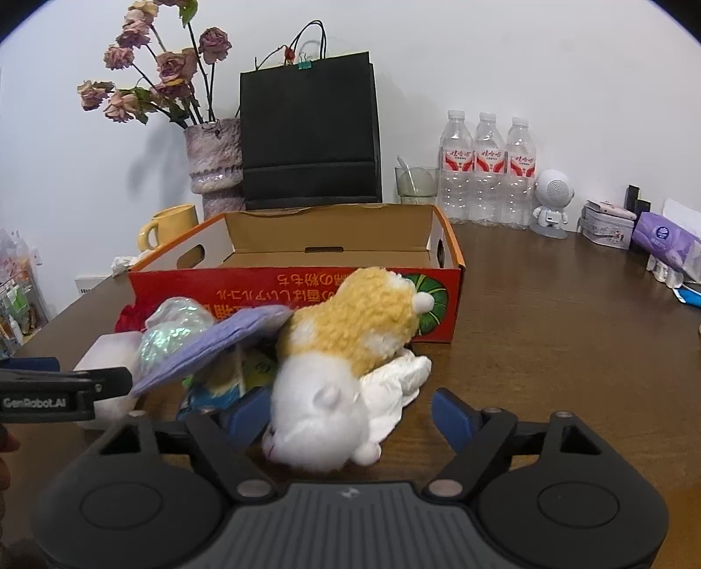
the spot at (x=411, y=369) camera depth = 19.6 cm
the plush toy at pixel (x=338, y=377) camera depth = 17.4 cm
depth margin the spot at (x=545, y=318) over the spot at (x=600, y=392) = 9.8 cm
